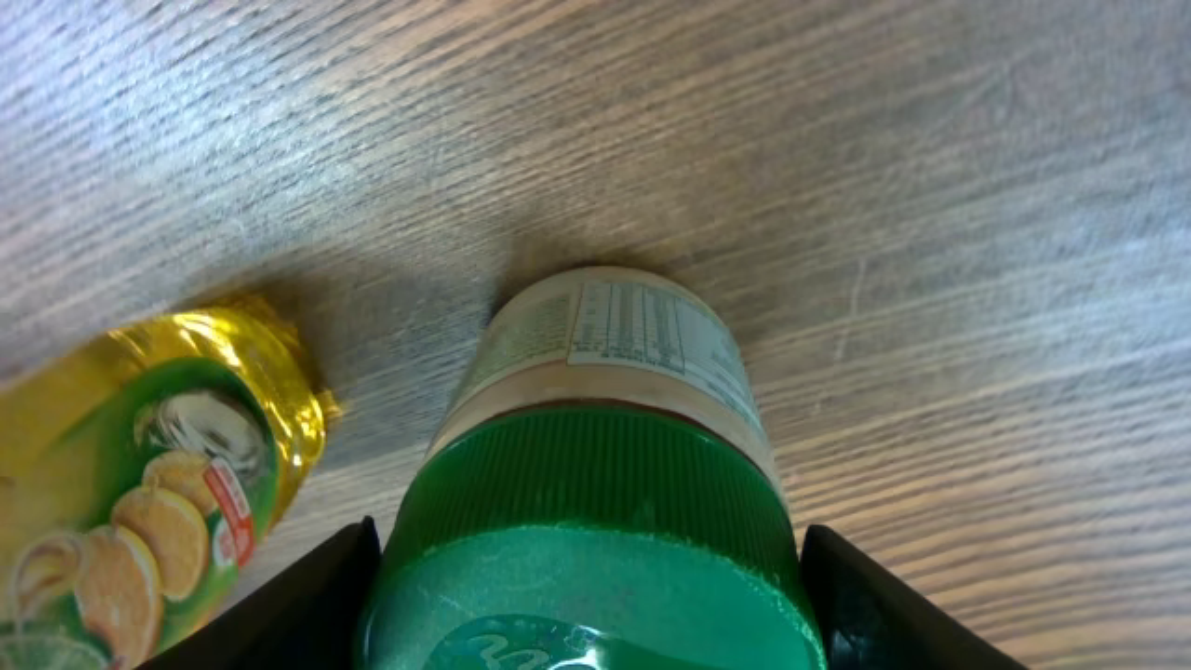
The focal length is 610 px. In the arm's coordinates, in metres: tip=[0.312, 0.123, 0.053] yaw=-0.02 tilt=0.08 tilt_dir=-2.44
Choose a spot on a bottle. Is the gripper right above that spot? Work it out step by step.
Bottle: at (592, 551)
Going straight down, the gripper lands at: (605, 350)
Offset right in the picture ≈ 0.002 m
Offset up in the picture ≈ 0.021 m (measured in the arm's xy plane; from this camera angle, the point appears below the landing spot)
Picture right, in the arm's axes = (cos(yaw), sin(yaw)) = (cos(-0.02), sin(-0.02)) = (1.000, -0.020)
Picture up, in the arm's axes = (-sin(yaw), cos(yaw)) = (0.020, 1.000)
Move = offset right × picture right + offset up × picture up = 0.002 × (1.000, -0.020) + 0.021 × (0.020, 1.000) = (0.002, 0.021) m
New position = tip + move = (0.312, 0.123) + (0.002, 0.021) = (0.314, 0.144) m
Distance to move = √(0.002² + 0.021²) = 0.021 m
Lined up (within 0.02 m)? 0.021 ≥ 0.02, so no
